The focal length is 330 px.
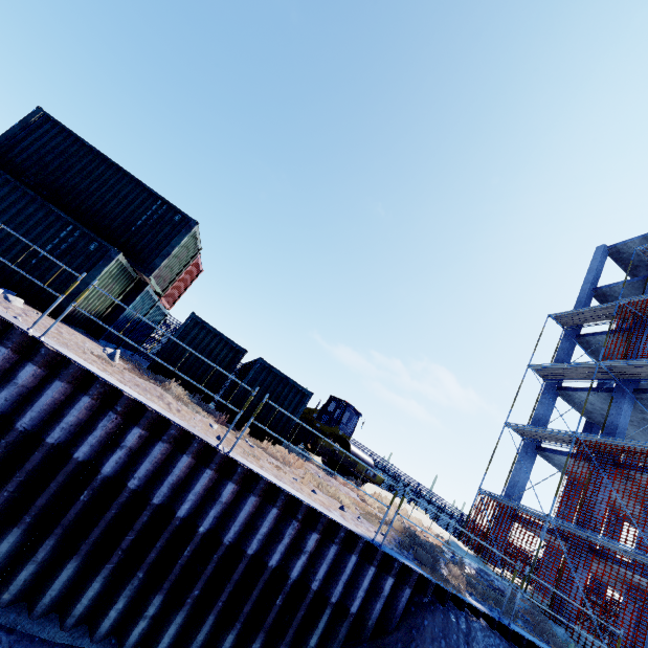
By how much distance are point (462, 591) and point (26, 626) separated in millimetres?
8648

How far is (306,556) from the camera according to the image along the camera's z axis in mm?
6582

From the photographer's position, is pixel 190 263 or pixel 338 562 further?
pixel 190 263

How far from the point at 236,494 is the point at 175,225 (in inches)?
361

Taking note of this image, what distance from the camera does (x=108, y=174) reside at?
11318 mm

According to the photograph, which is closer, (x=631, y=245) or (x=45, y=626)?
(x=45, y=626)

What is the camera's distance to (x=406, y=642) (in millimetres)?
6552

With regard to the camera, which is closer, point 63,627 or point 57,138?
point 63,627

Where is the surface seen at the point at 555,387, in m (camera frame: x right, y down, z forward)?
(14.25, 3.96, 20.56)

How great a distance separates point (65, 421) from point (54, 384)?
0.65 metres

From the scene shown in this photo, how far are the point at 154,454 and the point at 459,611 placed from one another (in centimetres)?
742

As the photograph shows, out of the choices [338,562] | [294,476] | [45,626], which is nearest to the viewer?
[45,626]

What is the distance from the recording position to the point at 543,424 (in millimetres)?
19805

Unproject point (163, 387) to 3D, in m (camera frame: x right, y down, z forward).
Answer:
(-4.12, 1.65, 8.61)

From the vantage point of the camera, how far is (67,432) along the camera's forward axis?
5.74 metres

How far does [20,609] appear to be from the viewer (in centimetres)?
520

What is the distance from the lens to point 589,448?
634 inches

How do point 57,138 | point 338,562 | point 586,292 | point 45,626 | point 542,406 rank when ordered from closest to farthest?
point 45,626, point 338,562, point 57,138, point 542,406, point 586,292

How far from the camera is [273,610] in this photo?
625cm

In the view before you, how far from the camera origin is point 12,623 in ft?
16.5

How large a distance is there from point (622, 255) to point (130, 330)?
31.6 meters

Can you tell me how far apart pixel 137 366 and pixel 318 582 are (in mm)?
7510

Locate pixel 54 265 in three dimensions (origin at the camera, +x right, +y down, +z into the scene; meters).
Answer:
(-7.37, -1.59, 9.22)
